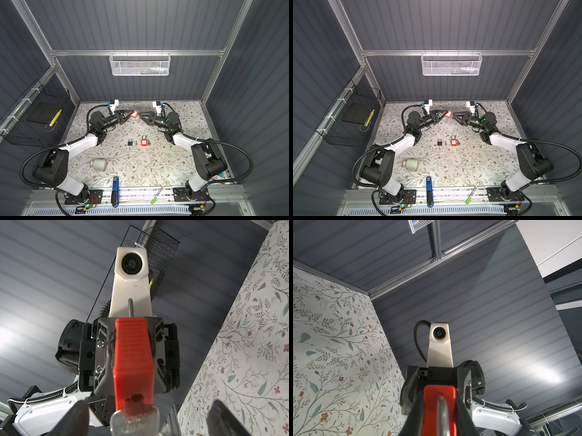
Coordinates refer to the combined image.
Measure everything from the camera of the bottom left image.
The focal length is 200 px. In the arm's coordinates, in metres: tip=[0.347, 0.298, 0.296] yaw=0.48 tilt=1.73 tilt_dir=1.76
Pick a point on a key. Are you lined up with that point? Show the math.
Key: pixel (134, 426)
Spot straight below the gripper: (146, 410)
Error right in the picture ≈ -0.006 m
Error up in the picture ≈ -0.006 m
Picture right, in the arm's axes = (cos(yaw), sin(yaw)) = (cos(0.48), sin(0.48)) = (0.887, 0.462)
Picture up, in the arm's axes = (-sin(yaw), cos(yaw)) = (-0.462, 0.887)
Move = error right * picture right + error up * picture up = -0.006 * (0.887, 0.462) + (-0.006) * (-0.462, 0.887) = (-0.003, -0.008) m
Goal = tip + move = (0.347, 0.298) + (-0.003, -0.008) = (0.344, 0.290) m
Distance to move = sqrt((-0.003)^2 + (-0.008)^2) = 0.009 m
Lined up (within 0.02 m)? 0.009 < 0.02, so yes
